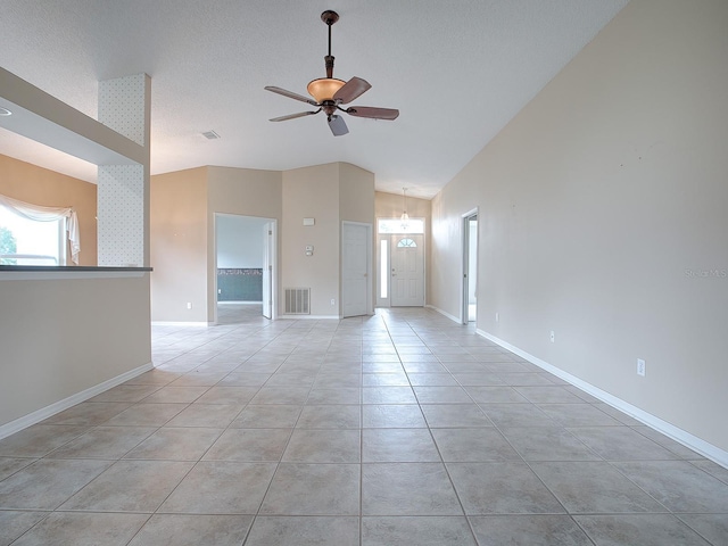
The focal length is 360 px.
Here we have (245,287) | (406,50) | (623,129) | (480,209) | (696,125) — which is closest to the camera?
(696,125)

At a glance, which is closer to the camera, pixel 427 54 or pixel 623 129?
pixel 623 129

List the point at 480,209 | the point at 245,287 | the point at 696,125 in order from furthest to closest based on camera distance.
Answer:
the point at 245,287, the point at 480,209, the point at 696,125

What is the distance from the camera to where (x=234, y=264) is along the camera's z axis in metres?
9.75

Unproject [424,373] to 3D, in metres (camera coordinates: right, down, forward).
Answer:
(0.58, 0.96, 3.44)

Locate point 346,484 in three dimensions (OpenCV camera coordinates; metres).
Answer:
(-0.08, 0.98, 1.68)

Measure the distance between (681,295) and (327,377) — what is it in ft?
8.70

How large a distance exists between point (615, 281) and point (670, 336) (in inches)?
21.5

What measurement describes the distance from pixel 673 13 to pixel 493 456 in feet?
9.02

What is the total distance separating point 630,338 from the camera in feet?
8.09

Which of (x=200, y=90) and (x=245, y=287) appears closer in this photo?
(x=200, y=90)

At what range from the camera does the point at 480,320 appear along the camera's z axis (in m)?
5.47

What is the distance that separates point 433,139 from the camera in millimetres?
5301

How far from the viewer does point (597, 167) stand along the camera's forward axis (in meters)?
2.80

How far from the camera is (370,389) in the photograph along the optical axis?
9.79ft

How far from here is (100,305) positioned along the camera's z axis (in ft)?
9.78

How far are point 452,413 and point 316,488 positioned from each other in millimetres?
1185

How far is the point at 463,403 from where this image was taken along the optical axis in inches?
106

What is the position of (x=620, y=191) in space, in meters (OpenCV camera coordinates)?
(1.83, -0.58, 2.57)

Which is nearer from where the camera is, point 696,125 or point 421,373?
point 696,125

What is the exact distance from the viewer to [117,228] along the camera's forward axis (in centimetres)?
353

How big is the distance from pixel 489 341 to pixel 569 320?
184 cm

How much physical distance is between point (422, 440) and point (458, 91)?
3446 mm
